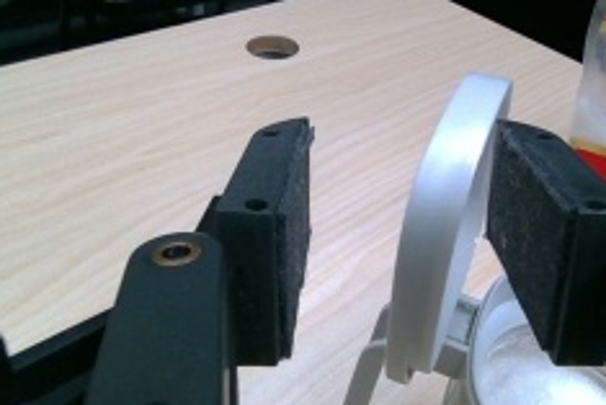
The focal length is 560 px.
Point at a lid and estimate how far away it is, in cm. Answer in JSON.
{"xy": [447, 199], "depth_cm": 11.5}
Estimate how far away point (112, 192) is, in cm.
35.2
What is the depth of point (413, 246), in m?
0.118
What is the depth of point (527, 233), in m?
0.093
